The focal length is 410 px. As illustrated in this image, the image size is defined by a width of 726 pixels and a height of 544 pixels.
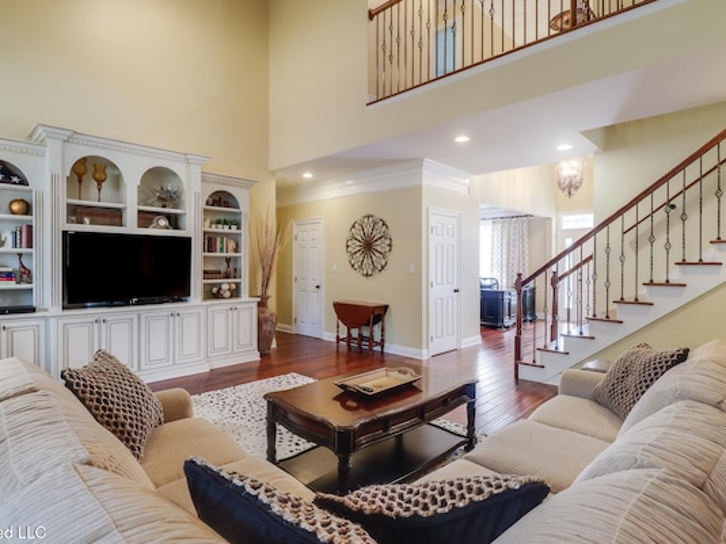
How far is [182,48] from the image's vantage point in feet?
16.8

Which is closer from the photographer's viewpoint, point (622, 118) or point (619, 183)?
point (622, 118)

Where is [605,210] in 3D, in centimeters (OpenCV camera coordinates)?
(285, -72, 483)

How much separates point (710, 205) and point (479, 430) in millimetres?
3358

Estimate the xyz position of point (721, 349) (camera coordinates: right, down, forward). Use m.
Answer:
(1.64, 0.35, 1.90)

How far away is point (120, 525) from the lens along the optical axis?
0.62m

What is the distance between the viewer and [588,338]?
13.4 feet

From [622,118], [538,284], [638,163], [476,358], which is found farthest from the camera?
[538,284]

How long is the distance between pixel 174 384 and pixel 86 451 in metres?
3.73

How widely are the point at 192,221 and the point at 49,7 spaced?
2.56 meters

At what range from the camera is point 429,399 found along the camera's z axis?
2.44 metres

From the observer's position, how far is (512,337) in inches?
283

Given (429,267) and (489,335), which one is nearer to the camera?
(429,267)

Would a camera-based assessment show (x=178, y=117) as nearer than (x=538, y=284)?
Yes

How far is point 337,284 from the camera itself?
6.57 m

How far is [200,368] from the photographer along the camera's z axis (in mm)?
4706

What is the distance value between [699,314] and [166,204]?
549 cm

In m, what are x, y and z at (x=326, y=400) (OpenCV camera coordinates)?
(-0.21, 0.75, 2.40)

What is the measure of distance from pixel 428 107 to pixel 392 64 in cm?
161

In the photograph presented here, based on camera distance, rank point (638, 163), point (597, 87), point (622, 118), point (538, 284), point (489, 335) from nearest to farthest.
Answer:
point (597, 87), point (622, 118), point (638, 163), point (489, 335), point (538, 284)

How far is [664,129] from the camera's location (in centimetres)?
446

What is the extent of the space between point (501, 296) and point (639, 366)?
243 inches

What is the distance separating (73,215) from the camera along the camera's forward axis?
4243 mm
